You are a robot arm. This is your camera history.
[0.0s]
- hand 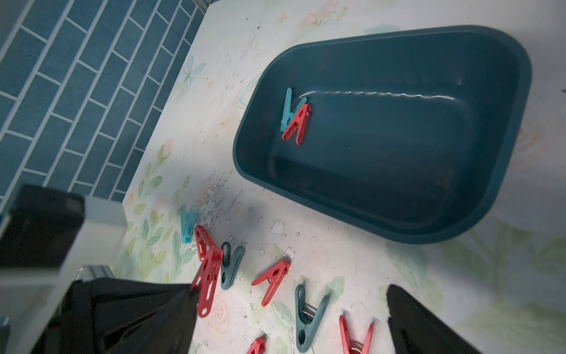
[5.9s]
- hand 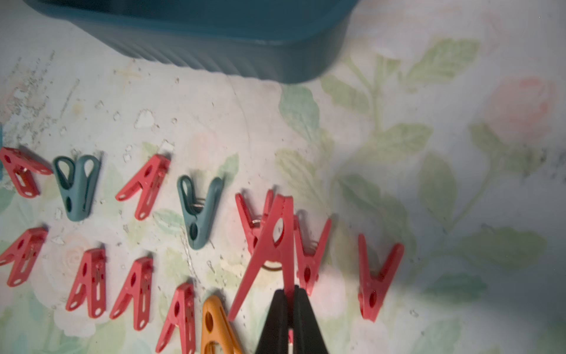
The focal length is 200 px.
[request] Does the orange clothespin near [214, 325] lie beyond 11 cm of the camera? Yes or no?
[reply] Yes
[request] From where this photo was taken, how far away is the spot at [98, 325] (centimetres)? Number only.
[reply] 18.8
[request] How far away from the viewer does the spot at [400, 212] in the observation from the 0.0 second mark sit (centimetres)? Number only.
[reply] 19.8
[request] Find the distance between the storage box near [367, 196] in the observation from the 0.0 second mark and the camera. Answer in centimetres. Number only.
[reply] 21.8
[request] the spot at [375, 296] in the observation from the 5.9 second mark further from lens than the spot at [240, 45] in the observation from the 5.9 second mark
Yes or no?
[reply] Yes
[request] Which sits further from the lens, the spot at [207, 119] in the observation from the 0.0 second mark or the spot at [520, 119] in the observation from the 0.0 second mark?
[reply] spot at [207, 119] in the observation from the 0.0 second mark
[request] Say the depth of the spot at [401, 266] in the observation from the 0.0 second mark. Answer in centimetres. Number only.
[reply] 18.7
